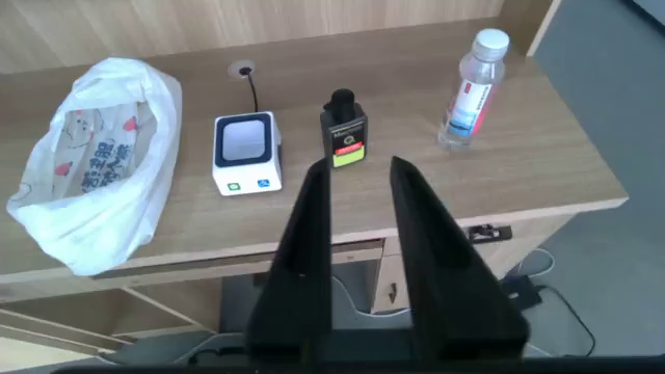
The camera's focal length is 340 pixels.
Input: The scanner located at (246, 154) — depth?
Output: Approximately 20 in
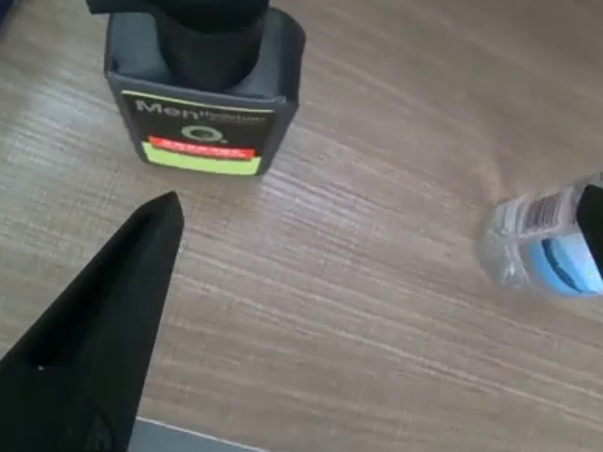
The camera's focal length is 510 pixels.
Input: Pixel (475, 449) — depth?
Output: Approximately 11 in
